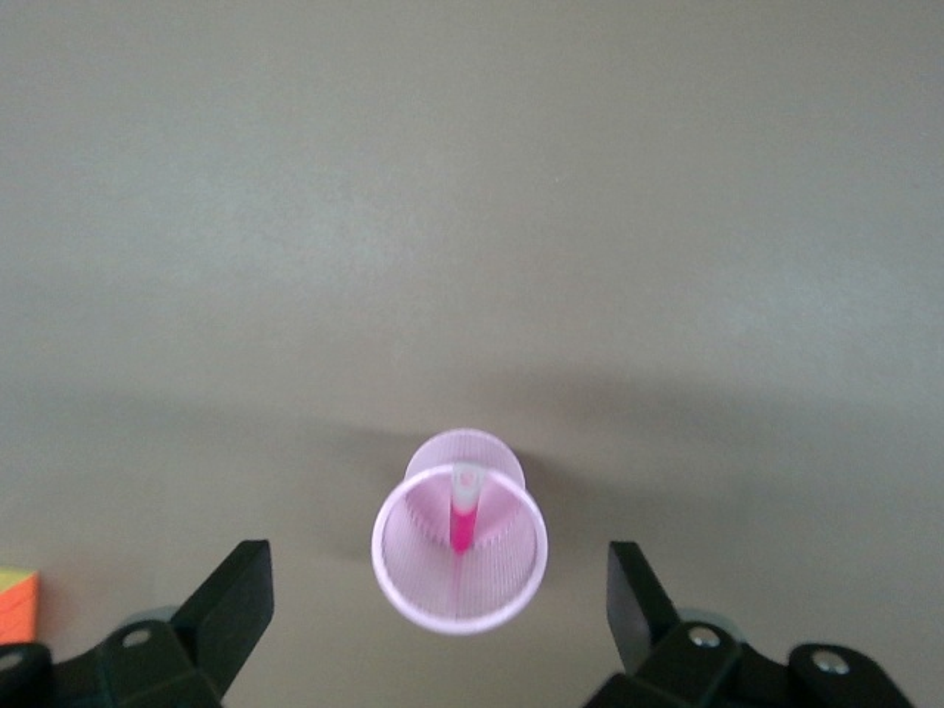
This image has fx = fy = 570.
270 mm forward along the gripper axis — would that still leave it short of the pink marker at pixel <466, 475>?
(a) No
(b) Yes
a
